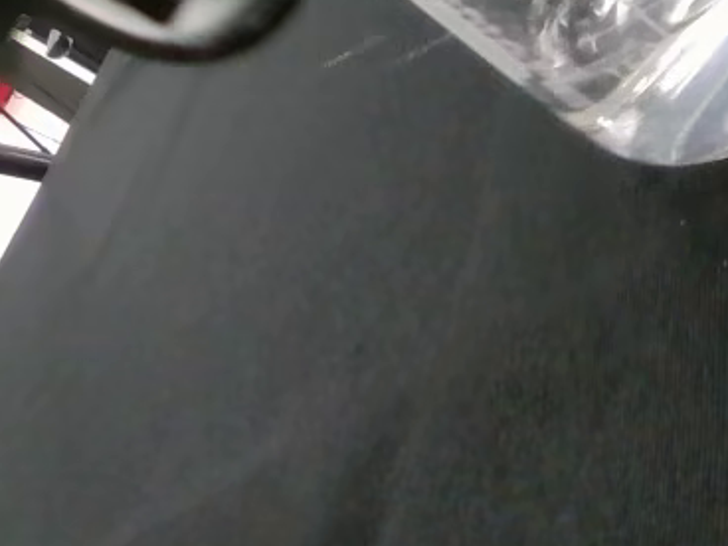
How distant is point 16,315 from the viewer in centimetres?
52.3

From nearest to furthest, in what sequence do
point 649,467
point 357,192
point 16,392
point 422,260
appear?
point 649,467
point 422,260
point 357,192
point 16,392

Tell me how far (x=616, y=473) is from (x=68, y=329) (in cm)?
31.6

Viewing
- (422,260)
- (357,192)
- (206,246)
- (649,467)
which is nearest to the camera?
(649,467)

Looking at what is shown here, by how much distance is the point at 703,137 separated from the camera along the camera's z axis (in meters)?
0.15

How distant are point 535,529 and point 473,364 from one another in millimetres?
37

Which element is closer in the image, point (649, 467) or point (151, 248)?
point (649, 467)

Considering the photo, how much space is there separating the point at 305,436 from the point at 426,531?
52 mm

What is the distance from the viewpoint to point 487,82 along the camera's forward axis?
0.23m

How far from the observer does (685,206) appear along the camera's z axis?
5.87 inches

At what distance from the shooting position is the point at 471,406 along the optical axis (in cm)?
16.6

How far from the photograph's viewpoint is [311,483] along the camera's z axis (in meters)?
0.19

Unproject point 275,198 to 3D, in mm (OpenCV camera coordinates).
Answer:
(-22, -18, 299)

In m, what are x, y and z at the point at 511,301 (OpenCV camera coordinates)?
(0.021, 0.004, 0.172)

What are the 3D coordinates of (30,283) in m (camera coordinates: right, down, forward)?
(-0.148, 0.005, 0.538)

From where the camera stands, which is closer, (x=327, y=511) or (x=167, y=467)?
(x=327, y=511)

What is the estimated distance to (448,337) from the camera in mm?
182

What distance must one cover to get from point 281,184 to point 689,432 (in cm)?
18.7

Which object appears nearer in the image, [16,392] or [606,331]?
[606,331]

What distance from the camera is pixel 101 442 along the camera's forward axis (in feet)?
1.01

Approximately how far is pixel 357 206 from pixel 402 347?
6.0 centimetres

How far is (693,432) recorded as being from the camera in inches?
4.94

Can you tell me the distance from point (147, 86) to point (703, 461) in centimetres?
48.0
